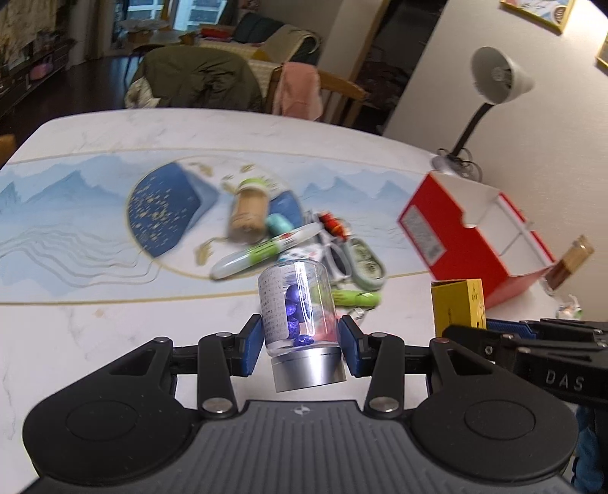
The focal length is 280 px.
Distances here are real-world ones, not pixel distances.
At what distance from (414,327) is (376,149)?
50.3 centimetres

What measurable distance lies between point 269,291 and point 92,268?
24.3cm

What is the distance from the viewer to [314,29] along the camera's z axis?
1821 mm

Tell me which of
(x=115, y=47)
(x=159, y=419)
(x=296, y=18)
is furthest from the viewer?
(x=115, y=47)

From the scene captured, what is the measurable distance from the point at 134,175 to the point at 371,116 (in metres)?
3.550

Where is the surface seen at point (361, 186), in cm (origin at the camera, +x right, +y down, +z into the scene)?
(11.5, -12.9, 52.6)

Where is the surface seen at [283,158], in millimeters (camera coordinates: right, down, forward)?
(-33, -176, 506)

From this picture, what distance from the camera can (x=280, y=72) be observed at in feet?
3.263

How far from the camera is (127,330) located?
22.9 cm

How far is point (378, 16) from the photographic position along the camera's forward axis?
156.9 centimetres

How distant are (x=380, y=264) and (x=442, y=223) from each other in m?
0.123

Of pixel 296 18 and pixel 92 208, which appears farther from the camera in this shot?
pixel 296 18

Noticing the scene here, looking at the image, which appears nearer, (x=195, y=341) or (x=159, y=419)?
(x=159, y=419)

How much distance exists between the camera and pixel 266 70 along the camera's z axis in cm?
161.6

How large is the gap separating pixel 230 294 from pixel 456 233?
31.7 centimetres

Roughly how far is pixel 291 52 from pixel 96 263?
2117 mm

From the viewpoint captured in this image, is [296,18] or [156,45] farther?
[156,45]

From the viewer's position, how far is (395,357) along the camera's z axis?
0.086m

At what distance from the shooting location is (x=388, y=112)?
3.252m

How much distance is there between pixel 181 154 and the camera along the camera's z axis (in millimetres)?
430

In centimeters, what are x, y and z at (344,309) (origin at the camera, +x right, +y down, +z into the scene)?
(4.9, 6.4, 32.2)

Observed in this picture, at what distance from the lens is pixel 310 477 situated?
0.130 ft

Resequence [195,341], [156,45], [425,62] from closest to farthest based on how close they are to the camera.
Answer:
[195,341] → [425,62] → [156,45]
